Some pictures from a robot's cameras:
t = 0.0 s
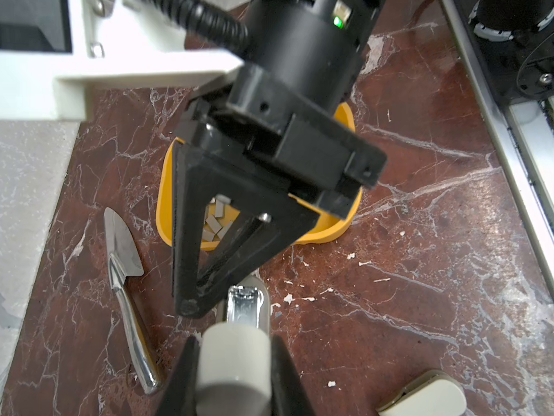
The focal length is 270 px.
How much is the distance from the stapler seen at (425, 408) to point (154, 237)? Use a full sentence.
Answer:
The straight-line distance between the stapler seen at (425, 408) and point (154, 237) is 360 millimeters.
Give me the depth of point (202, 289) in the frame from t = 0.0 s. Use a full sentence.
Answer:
From where the picture was taken, point (202, 289) in the frame from t = 0.0 s is about 135 millimeters away.
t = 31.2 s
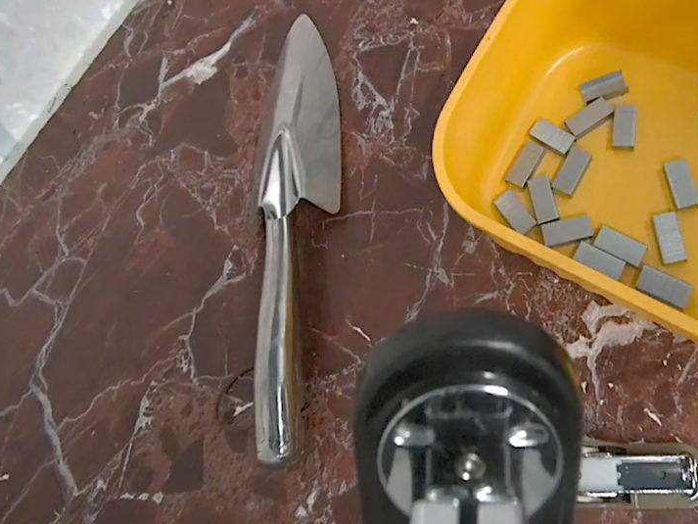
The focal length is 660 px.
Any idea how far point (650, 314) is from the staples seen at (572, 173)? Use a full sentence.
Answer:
A straight line from point (650, 314) to the staples seen at (572, 173) would be 114 millimeters long.
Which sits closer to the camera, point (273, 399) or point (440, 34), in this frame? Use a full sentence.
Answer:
Comparing point (273, 399) and point (440, 34), the smaller distance from the camera belongs to point (273, 399).
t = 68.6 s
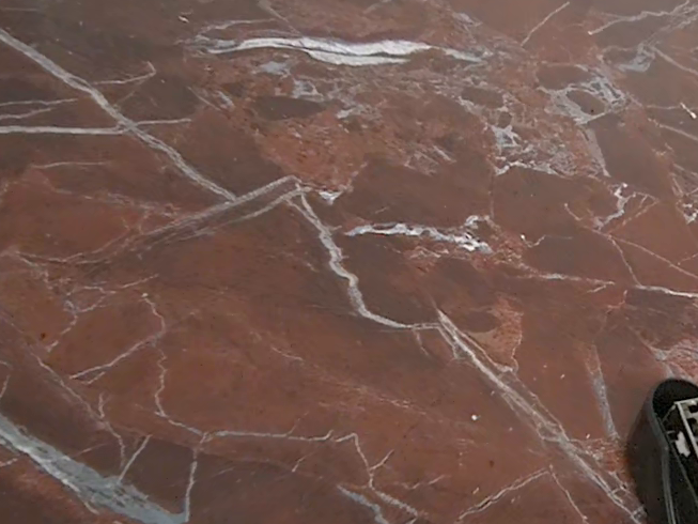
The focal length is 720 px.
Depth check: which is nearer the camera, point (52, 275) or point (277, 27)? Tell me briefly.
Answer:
Depth-wise, of point (52, 275) and point (277, 27), the nearer is point (52, 275).
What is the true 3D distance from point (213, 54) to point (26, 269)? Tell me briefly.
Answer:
The 3D distance between point (213, 54) and point (26, 269) comes to 125 millimeters.
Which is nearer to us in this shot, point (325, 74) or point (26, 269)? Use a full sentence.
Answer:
Comparing point (325, 74) with point (26, 269), the nearer to the camera is point (26, 269).
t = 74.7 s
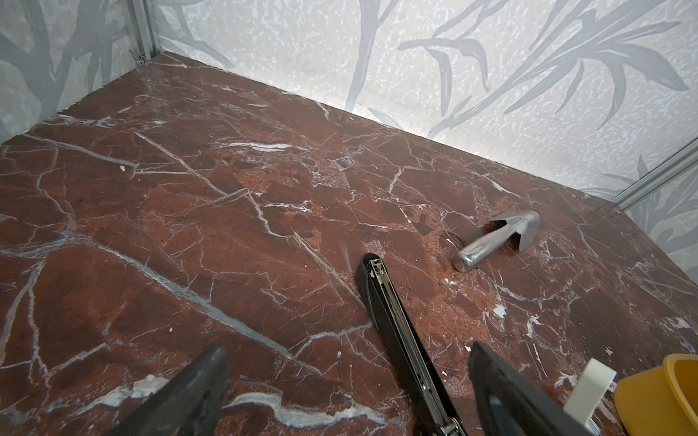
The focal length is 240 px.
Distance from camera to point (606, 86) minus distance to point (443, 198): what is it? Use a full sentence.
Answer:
The offset in depth of point (606, 86) relative to point (443, 198) is 98 millimeters.
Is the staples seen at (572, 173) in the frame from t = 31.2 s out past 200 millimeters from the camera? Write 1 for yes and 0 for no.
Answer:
1
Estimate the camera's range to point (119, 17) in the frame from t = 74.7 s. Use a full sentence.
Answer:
The depth of point (119, 17) in the frame from t = 74.7 s is 404 millimeters.
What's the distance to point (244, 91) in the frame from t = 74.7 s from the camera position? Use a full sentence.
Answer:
Point (244, 91) in the frame from t = 74.7 s is at a depth of 432 millimeters.
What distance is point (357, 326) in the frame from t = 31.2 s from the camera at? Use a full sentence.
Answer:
In camera coordinates, point (357, 326) in the frame from t = 31.2 s has a depth of 397 millimeters.
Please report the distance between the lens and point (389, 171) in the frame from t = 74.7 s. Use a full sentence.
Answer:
The distance between the lens and point (389, 171) in the frame from t = 74.7 s is 414 millimeters.
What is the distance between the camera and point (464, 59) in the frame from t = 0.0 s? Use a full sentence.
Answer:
Judging by eye, point (464, 59) in the frame from t = 0.0 s is 349 millimeters from the camera.
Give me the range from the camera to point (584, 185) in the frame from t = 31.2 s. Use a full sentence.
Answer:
The range from the camera to point (584, 185) in the frame from t = 31.2 s is 363 millimeters.
